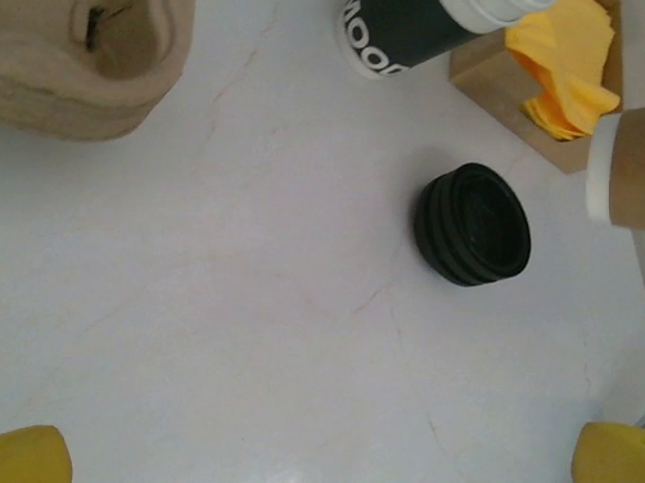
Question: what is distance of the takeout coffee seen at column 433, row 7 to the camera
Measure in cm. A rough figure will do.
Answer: 31 cm

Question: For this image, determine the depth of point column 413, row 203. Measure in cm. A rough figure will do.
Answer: 40 cm

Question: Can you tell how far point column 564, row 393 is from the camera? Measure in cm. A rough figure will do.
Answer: 48 cm

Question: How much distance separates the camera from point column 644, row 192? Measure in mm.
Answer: 260 mm

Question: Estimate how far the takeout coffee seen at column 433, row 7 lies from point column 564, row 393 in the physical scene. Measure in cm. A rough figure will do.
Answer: 37 cm

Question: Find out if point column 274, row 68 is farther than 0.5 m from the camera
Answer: no

